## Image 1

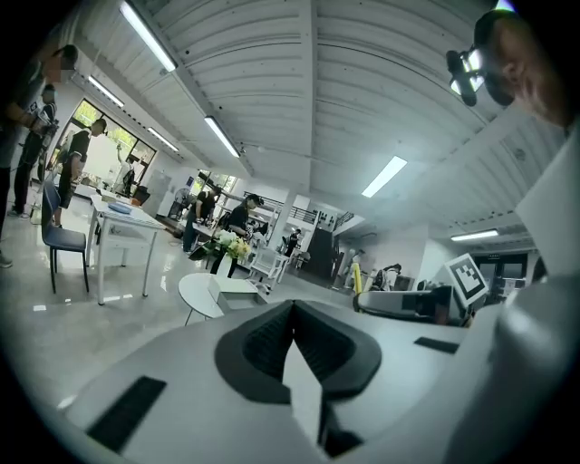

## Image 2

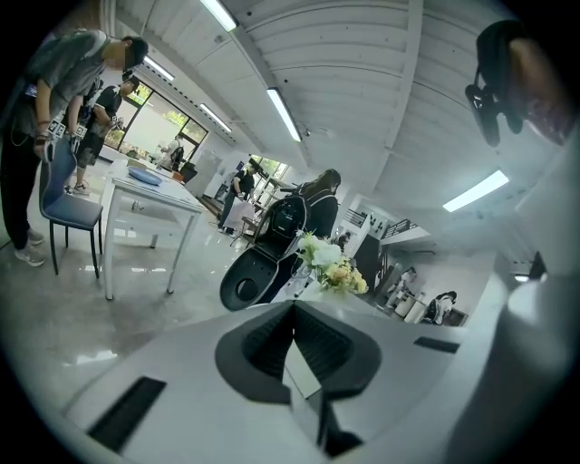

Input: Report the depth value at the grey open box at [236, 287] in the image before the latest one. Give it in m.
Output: 0.71 m
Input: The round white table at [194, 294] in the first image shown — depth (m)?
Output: 0.56 m
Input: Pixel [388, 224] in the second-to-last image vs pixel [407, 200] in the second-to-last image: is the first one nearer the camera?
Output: nope
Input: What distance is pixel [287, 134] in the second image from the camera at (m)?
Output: 3.00 m
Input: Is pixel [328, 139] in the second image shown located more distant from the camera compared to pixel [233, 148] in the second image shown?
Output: nope
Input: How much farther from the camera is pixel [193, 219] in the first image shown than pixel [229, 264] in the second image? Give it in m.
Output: 0.89 m
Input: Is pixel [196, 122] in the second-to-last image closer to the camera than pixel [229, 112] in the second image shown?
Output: yep
